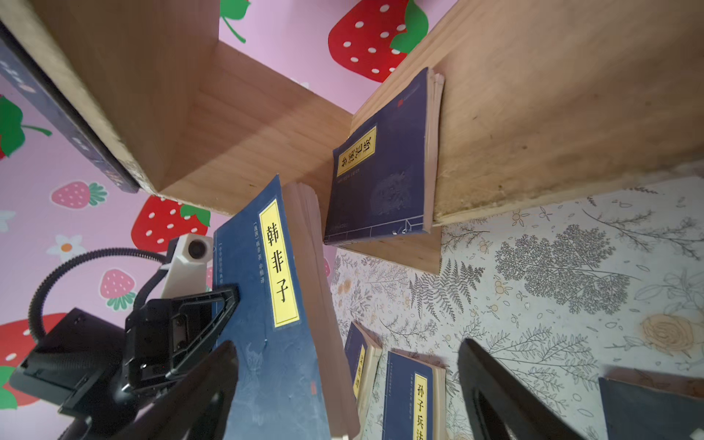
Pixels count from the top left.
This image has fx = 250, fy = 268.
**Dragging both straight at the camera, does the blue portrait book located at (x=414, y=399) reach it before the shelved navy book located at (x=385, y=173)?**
No

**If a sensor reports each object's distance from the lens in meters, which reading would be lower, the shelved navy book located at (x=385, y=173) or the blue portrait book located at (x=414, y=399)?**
The shelved navy book

